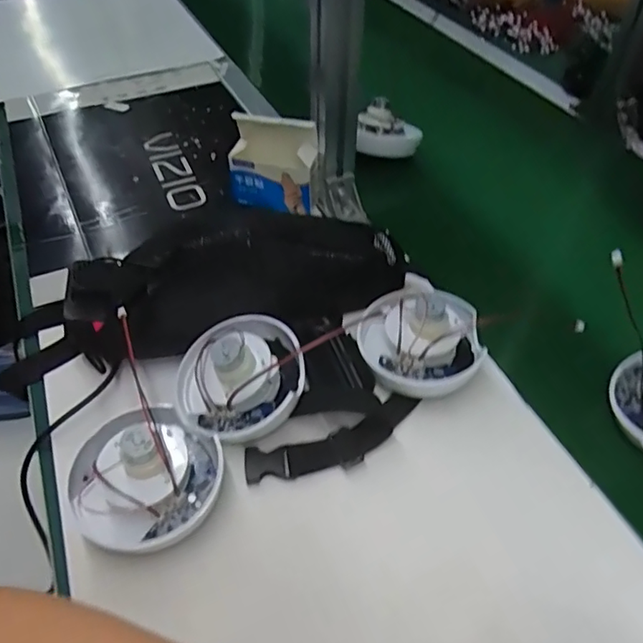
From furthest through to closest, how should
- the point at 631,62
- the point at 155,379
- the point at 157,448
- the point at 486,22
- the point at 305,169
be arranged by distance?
1. the point at 486,22
2. the point at 631,62
3. the point at 305,169
4. the point at 155,379
5. the point at 157,448

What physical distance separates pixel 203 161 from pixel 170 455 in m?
0.467

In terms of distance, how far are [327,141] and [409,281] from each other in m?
0.182

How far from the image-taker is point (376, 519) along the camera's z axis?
1.390ft

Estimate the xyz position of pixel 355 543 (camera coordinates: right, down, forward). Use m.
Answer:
(0.025, 0.166, 0.418)

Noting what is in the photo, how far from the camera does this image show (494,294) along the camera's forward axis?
1128mm

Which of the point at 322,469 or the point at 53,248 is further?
the point at 53,248

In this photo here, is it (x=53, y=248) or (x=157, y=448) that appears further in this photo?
(x=53, y=248)

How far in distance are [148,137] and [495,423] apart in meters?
0.594

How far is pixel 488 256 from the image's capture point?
107.6cm

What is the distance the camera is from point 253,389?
430mm

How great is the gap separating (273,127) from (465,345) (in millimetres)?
309

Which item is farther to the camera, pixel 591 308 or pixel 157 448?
pixel 591 308

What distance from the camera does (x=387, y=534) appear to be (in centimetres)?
42.2

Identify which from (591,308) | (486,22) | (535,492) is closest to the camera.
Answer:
(535,492)

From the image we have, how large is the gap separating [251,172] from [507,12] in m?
0.669

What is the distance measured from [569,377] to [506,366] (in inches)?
5.03

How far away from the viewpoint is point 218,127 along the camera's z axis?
2.592 feet

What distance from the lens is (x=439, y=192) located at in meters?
0.962

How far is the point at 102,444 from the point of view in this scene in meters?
0.404

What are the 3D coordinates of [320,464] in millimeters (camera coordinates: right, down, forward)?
(-1, 112, 438)

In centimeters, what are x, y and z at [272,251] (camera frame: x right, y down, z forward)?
(-4.5, -6.4, 51.3)

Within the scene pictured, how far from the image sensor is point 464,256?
106.4 centimetres
